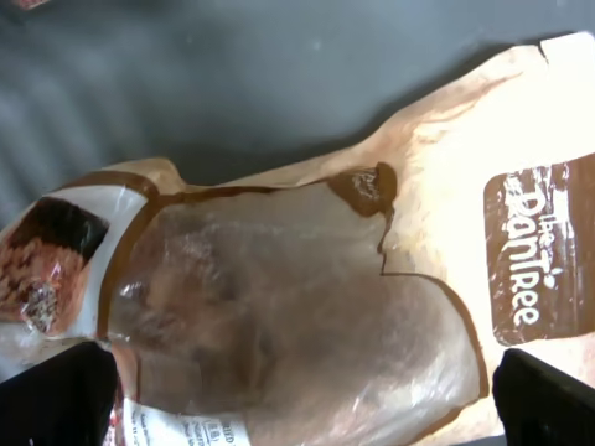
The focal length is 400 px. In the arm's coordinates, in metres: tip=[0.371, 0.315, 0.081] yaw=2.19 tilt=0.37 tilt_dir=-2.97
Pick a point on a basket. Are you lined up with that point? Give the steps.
Basket: at (151, 86)
Where the gripper would land: (272, 295)
Gap right in the picture ≈ -0.042 m
Gap up in the picture ≈ 0.074 m
Picture right, in the arm's axes = (cos(yaw), sin(yaw)) = (cos(2.19), sin(2.19)) = (-0.580, 0.814)
Picture up, in the arm's axes = (-sin(yaw), cos(yaw)) = (-0.814, -0.580)
Move = gap right * picture right + gap up * picture up = -0.042 * (-0.580, 0.814) + 0.074 * (-0.814, -0.580) = (-0.036, -0.077) m
Target = tip + move = (0.371, 0.315) + (-0.036, -0.077) = (0.335, 0.238) m
Length of the move = sqrt((-0.036)^2 + (-0.077)^2) = 0.085 m
Lined up (within 0.02 m)? 0.085 >= 0.02, so no
